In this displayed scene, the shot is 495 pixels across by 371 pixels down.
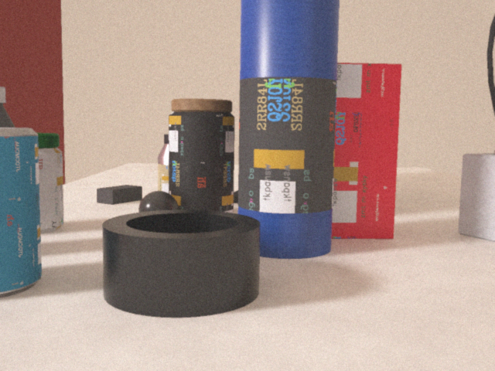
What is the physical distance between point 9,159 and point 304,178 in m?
0.231

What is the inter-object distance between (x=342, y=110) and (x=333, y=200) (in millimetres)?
91

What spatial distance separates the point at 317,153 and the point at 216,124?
7.64 inches

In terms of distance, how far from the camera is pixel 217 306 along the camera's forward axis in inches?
12.74

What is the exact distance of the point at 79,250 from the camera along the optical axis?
479mm

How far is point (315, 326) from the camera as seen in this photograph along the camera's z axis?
1.007ft

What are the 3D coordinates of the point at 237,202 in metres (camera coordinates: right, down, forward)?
(-0.015, 0.024, 0.779)

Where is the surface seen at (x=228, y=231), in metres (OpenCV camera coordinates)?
(-0.012, 0.029, 0.335)

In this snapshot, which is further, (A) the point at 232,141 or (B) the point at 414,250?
(A) the point at 232,141

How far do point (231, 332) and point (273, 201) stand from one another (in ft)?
0.583

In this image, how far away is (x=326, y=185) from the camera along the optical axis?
0.469m

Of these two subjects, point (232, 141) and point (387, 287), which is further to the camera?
point (232, 141)

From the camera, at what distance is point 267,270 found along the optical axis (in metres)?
0.425

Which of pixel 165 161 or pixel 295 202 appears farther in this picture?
pixel 165 161

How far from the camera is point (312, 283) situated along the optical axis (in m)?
0.391

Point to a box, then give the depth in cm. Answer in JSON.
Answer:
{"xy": [119, 194], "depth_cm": 75.8}

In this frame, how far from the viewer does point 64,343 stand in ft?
0.911

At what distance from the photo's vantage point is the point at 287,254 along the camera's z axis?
1.510 feet
